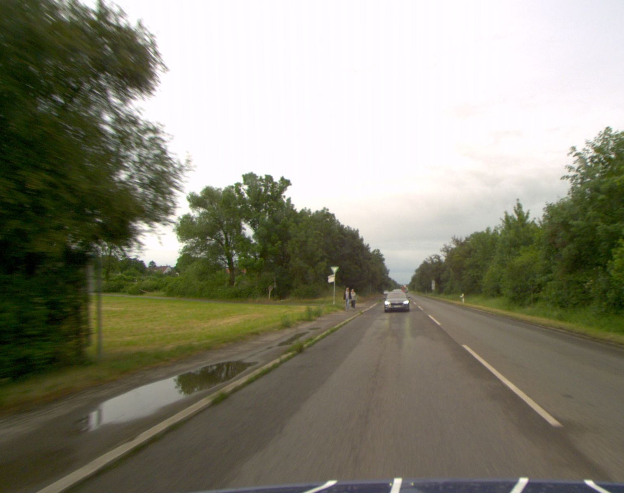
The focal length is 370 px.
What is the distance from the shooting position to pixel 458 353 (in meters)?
8.54

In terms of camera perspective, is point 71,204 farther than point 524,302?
No

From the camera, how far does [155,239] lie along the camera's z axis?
998 cm

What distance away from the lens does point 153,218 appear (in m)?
9.68

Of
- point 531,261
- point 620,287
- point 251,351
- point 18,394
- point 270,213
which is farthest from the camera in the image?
point 270,213

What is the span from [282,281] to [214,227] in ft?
36.4

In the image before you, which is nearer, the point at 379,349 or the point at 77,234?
the point at 77,234

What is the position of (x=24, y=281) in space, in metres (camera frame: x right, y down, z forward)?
(-5.61, 0.80, 9.14)

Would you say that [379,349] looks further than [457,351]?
Yes

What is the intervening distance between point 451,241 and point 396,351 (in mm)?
46499

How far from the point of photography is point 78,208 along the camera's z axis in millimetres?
7834

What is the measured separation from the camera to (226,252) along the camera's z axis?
5450 cm

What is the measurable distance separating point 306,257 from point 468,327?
106ft

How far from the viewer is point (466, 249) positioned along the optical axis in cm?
4878

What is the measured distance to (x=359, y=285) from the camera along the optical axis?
173 ft

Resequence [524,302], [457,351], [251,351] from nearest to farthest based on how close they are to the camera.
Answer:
[457,351], [251,351], [524,302]

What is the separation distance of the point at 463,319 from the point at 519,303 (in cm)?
1068

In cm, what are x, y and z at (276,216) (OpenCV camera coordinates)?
(-371, -354, 4937)

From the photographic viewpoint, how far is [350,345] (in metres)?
11.1

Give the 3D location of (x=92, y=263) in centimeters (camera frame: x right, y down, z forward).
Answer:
(-432, 44, 898)

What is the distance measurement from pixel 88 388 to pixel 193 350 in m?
3.74

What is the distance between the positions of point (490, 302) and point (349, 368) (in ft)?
91.6

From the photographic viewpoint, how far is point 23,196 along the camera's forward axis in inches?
267
